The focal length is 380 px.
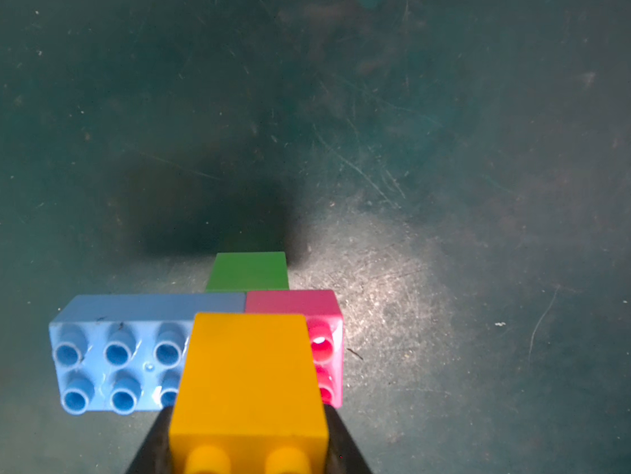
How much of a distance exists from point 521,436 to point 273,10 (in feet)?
0.735

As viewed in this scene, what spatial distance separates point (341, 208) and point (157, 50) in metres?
0.103

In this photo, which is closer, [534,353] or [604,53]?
[604,53]

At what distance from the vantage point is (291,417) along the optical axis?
8.2cm

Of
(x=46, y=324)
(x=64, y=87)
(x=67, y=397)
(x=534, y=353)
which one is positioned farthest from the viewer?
(x=534, y=353)

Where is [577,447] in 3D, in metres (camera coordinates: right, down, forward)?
(0.125, 0.096, 0.225)

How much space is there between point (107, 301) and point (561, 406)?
0.712ft

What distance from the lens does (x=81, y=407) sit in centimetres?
11.6

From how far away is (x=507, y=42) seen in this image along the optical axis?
6.63 inches

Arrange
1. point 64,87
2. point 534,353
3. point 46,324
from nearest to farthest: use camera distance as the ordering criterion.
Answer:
point 64,87 → point 46,324 → point 534,353

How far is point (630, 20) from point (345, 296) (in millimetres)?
152

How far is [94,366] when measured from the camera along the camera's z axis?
115 mm

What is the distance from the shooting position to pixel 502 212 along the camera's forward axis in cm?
18.7

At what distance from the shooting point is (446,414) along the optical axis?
212 mm

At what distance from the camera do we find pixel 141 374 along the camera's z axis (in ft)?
0.387

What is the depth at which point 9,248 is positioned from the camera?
0.528 feet

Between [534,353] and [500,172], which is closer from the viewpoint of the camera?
[500,172]

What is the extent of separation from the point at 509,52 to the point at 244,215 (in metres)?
0.125

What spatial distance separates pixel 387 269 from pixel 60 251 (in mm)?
157

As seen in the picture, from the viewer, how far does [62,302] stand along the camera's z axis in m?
0.172

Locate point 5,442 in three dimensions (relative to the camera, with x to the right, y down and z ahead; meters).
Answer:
(-0.172, 0.107, 0.188)

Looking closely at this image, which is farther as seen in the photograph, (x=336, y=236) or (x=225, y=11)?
(x=336, y=236)

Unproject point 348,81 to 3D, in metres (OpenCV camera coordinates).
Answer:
(0.013, -0.061, 0.163)
